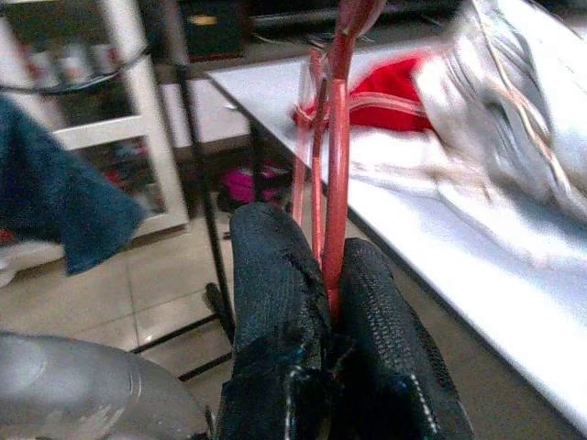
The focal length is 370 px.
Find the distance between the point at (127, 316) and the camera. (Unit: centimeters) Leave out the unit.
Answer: 107.0
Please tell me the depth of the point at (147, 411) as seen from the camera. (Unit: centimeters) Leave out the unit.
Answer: 41.1
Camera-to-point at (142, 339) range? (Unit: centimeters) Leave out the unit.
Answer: 101.4
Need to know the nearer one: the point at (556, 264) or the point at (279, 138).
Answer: point at (556, 264)
